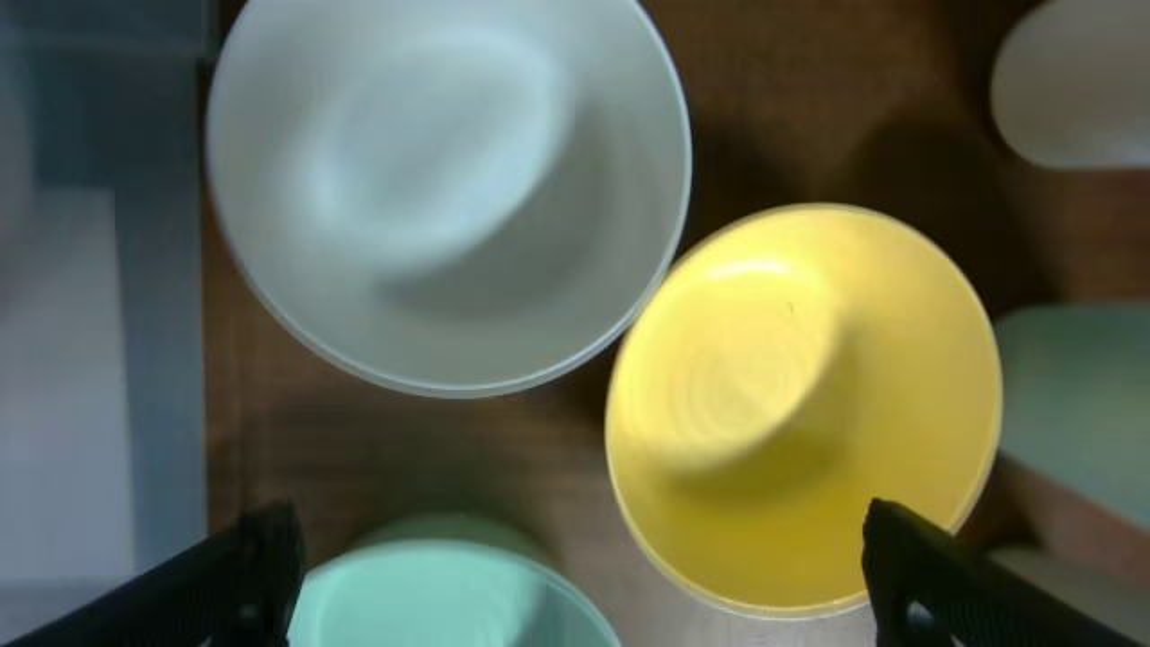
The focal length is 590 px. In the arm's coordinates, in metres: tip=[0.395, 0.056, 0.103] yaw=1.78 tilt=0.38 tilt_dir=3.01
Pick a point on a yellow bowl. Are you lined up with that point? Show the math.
Yellow bowl: at (804, 401)
Where the gripper would land: (529, 398)
Offset right in the image ≈ 0.100 m
Offset up in the image ≈ -0.004 m
Image right, in the arm's axes = (cos(yaw), sin(yaw)) = (cos(1.78), sin(1.78)) = (-0.208, 0.978)
Image up, in the arm's axes = (-sin(yaw), cos(yaw)) = (-0.978, -0.208)
Move = offset right × image right + offset up × image up = 0.100 × (-0.208, 0.978) + (-0.004) × (-0.978, -0.208) = (-0.017, 0.099) m
Goal = tip + move = (0.395, 0.056) + (-0.017, 0.099) = (0.378, 0.155) m
Length of the move = √((-0.017)² + 0.099²) = 0.100 m
Lined up (within 0.02 m)? 0.100 ≥ 0.02, so no
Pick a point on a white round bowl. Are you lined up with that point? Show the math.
White round bowl: at (450, 135)
Where the gripper would land: (529, 398)
Offset right in the image ≈ -0.026 m
Offset up in the image ≈ 0.087 m
Image right, in the arm's axes = (cos(yaw), sin(yaw)) = (cos(1.78), sin(1.78)) = (-0.208, 0.978)
Image up, in the arm's axes = (-sin(yaw), cos(yaw)) = (-0.978, -0.208)
Move = offset right × image right + offset up × image up = -0.026 × (-0.208, 0.978) + 0.087 × (-0.978, -0.208) = (-0.080, -0.044) m
Goal = tip + move = (0.395, 0.056) + (-0.080, -0.044) = (0.315, 0.012) m
Length of the move = √((-0.080)² + (-0.044)²) = 0.091 m
Lined up (within 0.02 m)? 0.091 ≥ 0.02, so no
